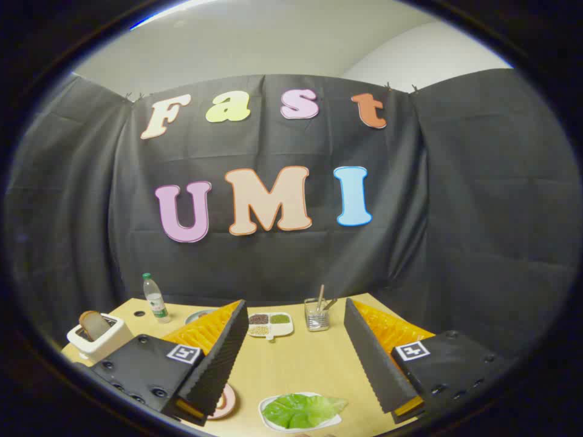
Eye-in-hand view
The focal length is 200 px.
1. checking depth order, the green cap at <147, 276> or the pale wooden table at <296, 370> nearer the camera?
pale wooden table
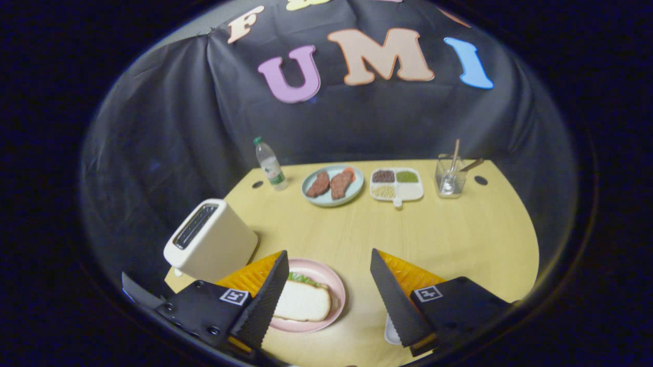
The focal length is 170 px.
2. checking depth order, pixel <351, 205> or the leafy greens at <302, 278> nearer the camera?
leafy greens at <302, 278>
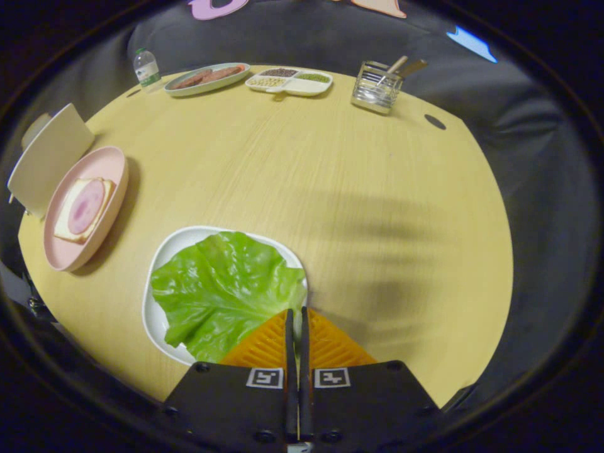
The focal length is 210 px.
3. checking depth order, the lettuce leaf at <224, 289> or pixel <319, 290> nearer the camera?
lettuce leaf at <224, 289>
